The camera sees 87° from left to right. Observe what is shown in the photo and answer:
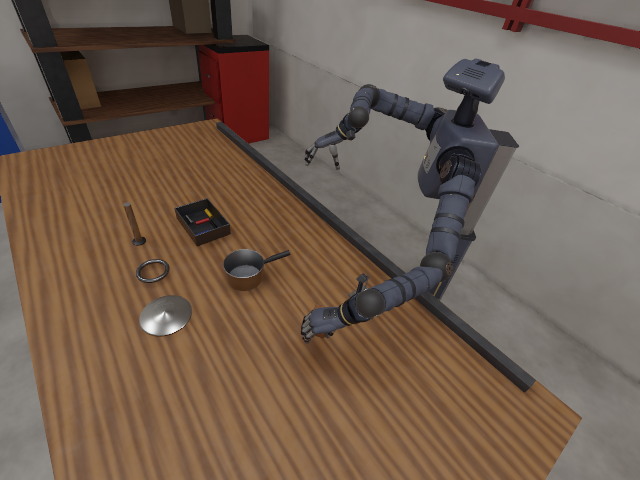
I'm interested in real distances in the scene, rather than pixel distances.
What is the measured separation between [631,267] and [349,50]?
8.415 ft

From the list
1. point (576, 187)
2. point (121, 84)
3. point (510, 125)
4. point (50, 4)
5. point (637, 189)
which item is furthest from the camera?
point (121, 84)

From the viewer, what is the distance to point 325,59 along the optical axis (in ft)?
10.46

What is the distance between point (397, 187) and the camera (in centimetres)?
301.6

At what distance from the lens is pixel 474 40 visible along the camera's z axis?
6.922 feet

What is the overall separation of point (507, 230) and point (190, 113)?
366.0cm

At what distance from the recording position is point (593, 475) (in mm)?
1639

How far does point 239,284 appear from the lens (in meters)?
1.23

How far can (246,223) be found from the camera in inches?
61.24

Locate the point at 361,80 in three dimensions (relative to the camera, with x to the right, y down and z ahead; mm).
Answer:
(364, -1399, 2935)

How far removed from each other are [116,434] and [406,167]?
102.84 inches

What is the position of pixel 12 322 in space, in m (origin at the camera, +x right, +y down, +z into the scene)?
(-1.768, 0.474, 1.924)

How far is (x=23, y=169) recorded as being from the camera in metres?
1.69

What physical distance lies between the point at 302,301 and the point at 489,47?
77.50 inches

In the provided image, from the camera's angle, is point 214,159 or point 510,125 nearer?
point 214,159

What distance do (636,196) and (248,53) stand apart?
3229mm

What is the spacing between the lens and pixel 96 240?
4.515 feet

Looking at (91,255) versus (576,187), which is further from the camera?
(576,187)

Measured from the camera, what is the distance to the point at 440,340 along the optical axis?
3.889 feet

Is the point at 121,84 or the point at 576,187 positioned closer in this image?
the point at 576,187

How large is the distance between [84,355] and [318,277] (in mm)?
808

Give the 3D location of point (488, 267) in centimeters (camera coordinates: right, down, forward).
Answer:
(129.7, 21.2, 257.6)

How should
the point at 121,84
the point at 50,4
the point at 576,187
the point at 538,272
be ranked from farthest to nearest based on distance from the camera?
1. the point at 121,84
2. the point at 50,4
3. the point at 538,272
4. the point at 576,187
